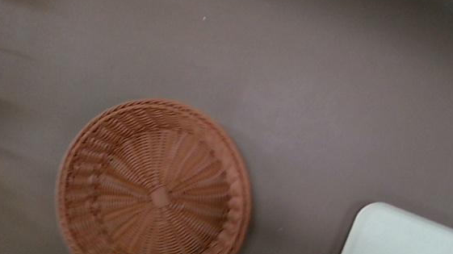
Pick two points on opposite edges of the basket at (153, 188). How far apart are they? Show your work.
Physical size: about 29.3 cm
Edge pixels: (65, 154), (242, 241)
Apparent size = sqrt((242 - 65)^2 + (241 - 154)^2) = 197 px
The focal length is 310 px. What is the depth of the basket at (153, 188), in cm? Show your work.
Distance from the camera = focal length * physical size / apparent size = 310 * 29.3 / 197 = 46.1 cm
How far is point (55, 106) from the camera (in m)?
0.524
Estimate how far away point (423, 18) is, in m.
0.468
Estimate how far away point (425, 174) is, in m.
0.470
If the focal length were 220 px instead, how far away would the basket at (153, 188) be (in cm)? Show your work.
Distance from the camera = focal length * physical size / apparent size = 220 * 29.3 / 197 = 32.7 cm
